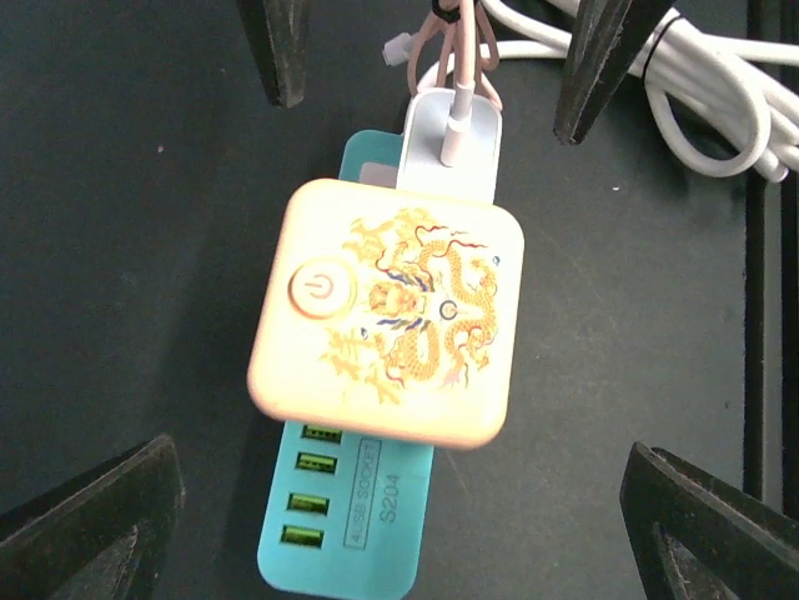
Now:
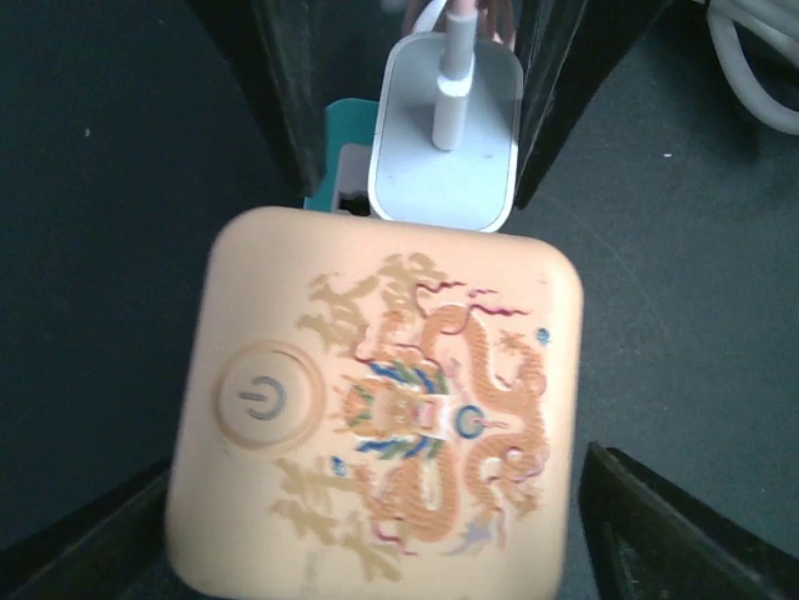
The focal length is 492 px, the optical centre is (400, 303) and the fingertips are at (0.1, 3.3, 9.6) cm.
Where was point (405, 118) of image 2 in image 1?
[422, 145]
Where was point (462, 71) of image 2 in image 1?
[464, 117]
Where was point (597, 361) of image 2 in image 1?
[558, 345]
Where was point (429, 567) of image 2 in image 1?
[419, 397]
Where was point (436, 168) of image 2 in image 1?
[442, 175]
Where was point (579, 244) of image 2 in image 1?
[545, 252]
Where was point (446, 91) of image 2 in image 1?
[453, 128]
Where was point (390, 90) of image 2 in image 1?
[412, 125]
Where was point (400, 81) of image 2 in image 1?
[420, 121]
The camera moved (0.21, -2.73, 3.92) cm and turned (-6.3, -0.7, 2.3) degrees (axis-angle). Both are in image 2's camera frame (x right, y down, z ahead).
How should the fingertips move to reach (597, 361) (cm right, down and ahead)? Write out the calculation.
In image 1: (558, 345)
Lens distortion: small
With the camera's turn undone = (558, 345) rotated by (6.3, 0.7, -2.3) degrees = (565, 284)
Parallax in y = 284 - 361 = -77 px
Pixels from centre = 284 - 303 = -19 px
Depth = (focal length * move down - pixels from centre * move ahead) / parallax = (492 * (-2.73) - (-19) * 3.92) / (-77) = (-1343.16 - (-74.48)) / (-77) = -1268.68 / (-77) = 16.5 cm
Right of the camera = (x - centre x) * depth / focal length = (597 - 400) * 16.5 / 492 = 6.6 cm
Down from the camera = (y - centre y) * depth / focal length = (361 - 303) * 16.5 / 492 = 1.9 cm
Offset = (right, down, depth) - fingertips = (6.6, 1.9, 16.5) - (0.1, 3.3, 9.6) = (6.5, -1.4, 6.9) cm
If I closed now, would that point be between the fingertips? no
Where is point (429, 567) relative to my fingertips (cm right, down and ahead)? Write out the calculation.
In image 1: (419, 397)
Lens distortion: small
With the camera's turn undone = (419, 397) rotated by (6.3, 0.7, -2.3) degrees = (427, 341)
Parallax in y = 341 - 567 = -226 px
Pixels from centre = 341 - 303 = 38 px
Depth = (focal length * move down - pixels from centre * move ahead) / parallax = (492 * (-2.73) - 38 * 3.92) / (-226) = (-1343.16 - 148.96) / (-226) = -1492.12 / (-226) = 6.6 cm
Right of the camera = (x - centre x) * depth / focal length = (429 - 400) * 6.6 / 492 = 0.4 cm
Down from the camera = (y - centre y) * depth / focal length = (567 - 303) * 6.6 / 492 = 3.5 cm
Offset = (right, down, depth) - fingertips = (0.4, 3.5, 6.6) - (0.1, 3.3, 9.6) = (0.3, 0.2, -3.0) cm
If I closed now, would that point be between the fingertips? maybe
